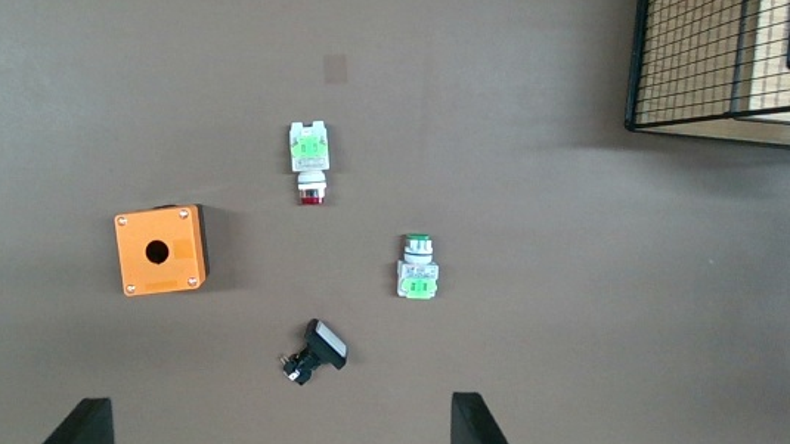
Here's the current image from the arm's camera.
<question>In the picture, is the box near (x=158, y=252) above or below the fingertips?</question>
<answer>In the picture, the box near (x=158, y=252) is above the fingertips.</answer>
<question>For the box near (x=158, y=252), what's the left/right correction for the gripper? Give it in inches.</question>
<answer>The left/right gap between the gripper fingers and the box near (x=158, y=252) measures 5.6 in to the left.</answer>
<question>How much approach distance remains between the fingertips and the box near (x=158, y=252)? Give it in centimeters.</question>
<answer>The gripper's remaining advance to be level with the box near (x=158, y=252) is 37.0 cm.</answer>
